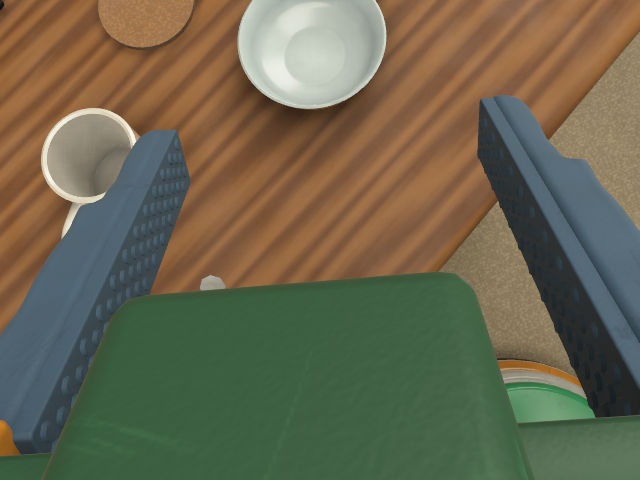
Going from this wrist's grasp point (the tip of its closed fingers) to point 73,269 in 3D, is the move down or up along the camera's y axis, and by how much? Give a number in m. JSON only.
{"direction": "down", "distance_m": 0.032}

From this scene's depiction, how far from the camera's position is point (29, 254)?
47.1cm

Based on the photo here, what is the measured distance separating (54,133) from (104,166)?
67 mm

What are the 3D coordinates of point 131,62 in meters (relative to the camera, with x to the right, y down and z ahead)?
(-0.153, -0.144, 0.492)

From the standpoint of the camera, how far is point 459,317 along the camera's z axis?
1.81 inches

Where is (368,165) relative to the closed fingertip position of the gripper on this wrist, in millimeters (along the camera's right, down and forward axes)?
(35, -30, 296)

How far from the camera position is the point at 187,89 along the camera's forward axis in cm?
48.5

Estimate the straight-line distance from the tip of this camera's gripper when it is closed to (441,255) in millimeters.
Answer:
297

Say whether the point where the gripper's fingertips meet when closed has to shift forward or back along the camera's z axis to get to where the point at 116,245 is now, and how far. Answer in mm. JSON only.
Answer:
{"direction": "back", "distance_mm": 47}

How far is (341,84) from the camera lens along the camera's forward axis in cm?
46.4

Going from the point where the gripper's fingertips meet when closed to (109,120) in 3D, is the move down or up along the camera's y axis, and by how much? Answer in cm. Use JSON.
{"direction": "up", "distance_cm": 5.5}

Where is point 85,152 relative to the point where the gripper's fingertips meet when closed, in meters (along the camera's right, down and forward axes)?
(-0.176, -0.038, 0.282)

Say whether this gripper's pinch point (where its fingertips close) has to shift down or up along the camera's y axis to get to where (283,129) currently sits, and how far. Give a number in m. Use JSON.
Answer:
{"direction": "up", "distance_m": 0.059}

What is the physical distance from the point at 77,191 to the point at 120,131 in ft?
0.174

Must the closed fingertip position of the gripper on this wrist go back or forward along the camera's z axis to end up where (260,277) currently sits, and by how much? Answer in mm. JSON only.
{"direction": "forward", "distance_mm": 287}

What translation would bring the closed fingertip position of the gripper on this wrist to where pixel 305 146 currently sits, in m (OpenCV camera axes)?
(-0.014, -0.045, 0.302)

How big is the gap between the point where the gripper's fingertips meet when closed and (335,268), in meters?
0.288

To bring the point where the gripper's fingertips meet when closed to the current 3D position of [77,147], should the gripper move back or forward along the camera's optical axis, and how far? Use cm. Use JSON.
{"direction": "forward", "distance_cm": 27.1}

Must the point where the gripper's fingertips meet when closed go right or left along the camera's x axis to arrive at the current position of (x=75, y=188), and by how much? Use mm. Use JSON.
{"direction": "left", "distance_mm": 178}

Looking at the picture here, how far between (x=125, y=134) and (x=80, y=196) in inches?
2.17
